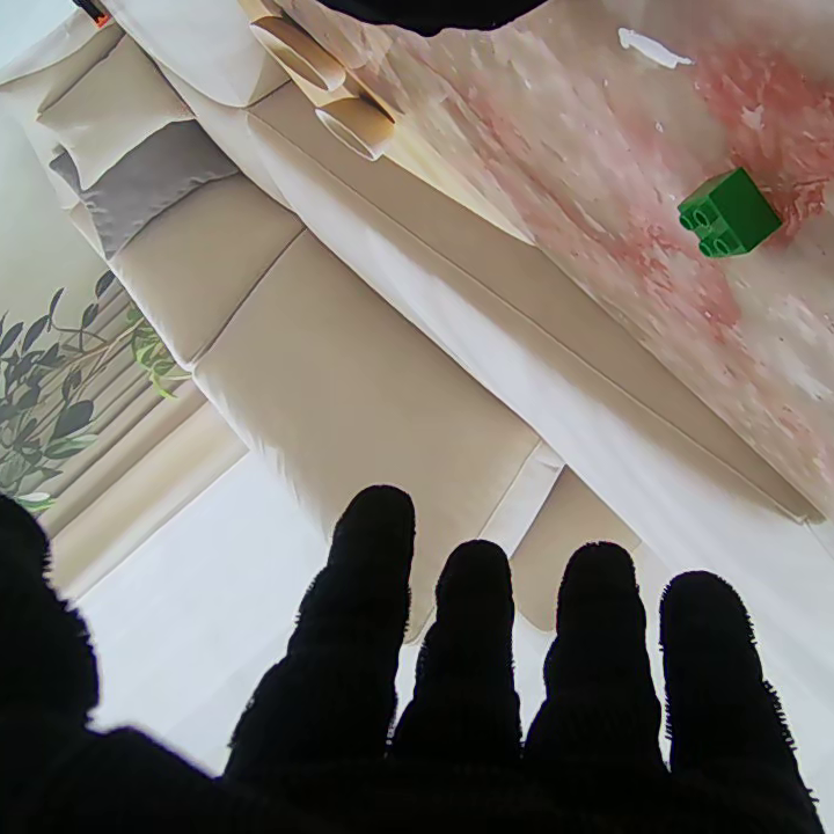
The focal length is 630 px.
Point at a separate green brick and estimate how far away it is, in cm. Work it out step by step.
Pixel: (729, 216)
Opposite edges: (703, 183), (752, 249)
Size in the image = √((752 - 703)² + (249 - 183)²) = 82 px
True size ≈ 3.5 cm
Distance = focal length × true size / size in the image = 630 × 3.5 / 82 = 26.9 cm
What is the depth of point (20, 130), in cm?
90.4
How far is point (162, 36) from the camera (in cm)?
88.5
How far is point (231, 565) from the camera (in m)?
0.638
